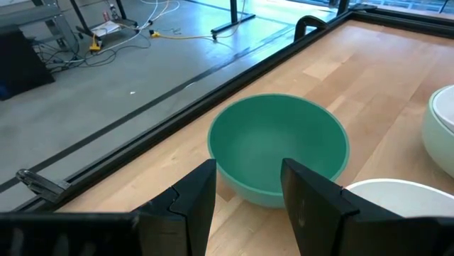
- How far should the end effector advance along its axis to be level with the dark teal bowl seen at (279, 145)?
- About 0.195 metres.
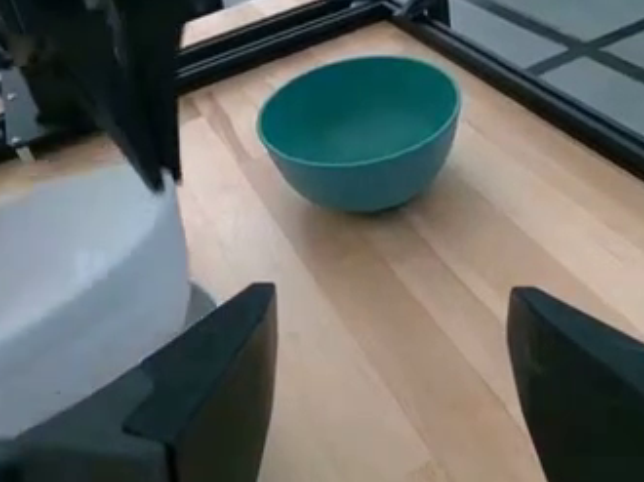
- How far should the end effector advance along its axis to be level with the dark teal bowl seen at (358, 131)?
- About 0.429 metres.
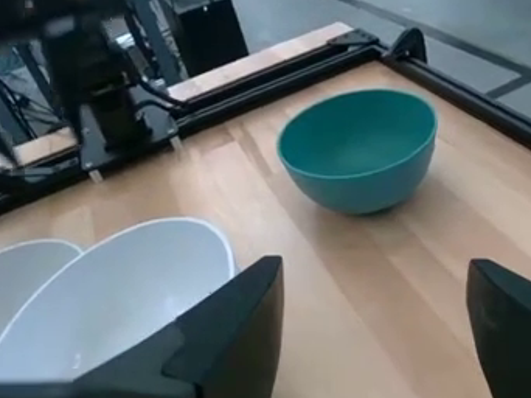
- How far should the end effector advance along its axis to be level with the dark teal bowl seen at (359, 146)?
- About 0.428 metres.
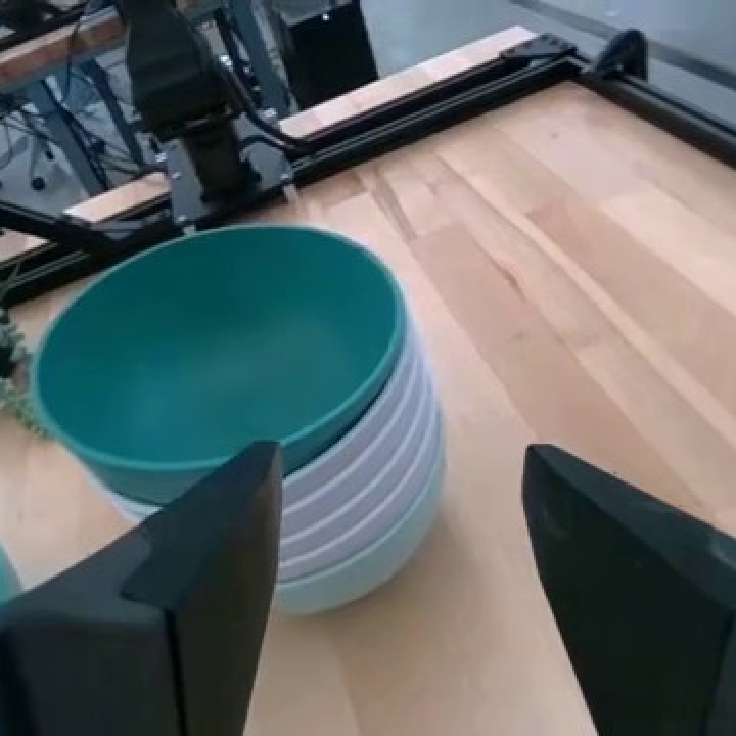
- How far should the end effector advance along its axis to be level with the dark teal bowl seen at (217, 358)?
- About 0.203 metres.
